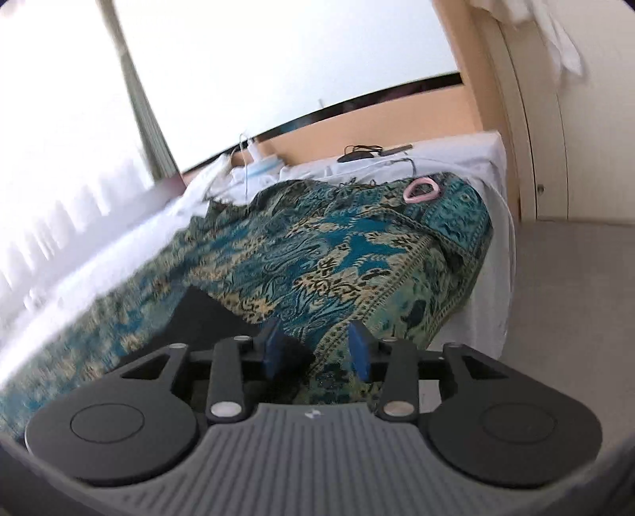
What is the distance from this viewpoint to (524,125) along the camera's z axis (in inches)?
32.45

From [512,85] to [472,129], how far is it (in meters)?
0.556

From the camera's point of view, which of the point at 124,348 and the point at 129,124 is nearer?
the point at 124,348

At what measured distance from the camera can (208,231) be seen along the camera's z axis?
0.561 m

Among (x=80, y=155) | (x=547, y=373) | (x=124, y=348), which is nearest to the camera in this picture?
(x=124, y=348)

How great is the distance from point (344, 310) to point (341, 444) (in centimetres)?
17.0

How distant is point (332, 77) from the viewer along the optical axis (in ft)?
2.220

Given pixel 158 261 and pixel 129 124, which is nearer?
pixel 158 261

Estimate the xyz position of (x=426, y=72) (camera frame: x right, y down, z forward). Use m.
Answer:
(0.241, -0.386, 0.523)

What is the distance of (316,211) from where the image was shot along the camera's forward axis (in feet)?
1.356

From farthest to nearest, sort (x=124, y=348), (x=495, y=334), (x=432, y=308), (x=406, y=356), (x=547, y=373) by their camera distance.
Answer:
(x=547, y=373)
(x=495, y=334)
(x=124, y=348)
(x=432, y=308)
(x=406, y=356)

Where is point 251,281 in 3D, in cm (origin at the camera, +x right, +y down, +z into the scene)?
(-6.7, 3.2, 30.8)

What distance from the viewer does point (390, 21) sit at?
494 mm

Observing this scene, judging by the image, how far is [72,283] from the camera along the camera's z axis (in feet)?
2.984

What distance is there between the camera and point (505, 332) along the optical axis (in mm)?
446

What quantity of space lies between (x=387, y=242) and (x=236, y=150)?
0.977m

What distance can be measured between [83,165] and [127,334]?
1.566 metres

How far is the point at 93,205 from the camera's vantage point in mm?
1358

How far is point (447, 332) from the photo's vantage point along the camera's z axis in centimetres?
27.9

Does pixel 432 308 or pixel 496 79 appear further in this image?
pixel 496 79

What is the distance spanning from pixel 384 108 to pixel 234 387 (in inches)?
28.06

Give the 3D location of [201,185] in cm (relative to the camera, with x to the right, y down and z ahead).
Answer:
(-41.4, -24.1, 101.3)

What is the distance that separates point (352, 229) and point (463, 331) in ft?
0.551
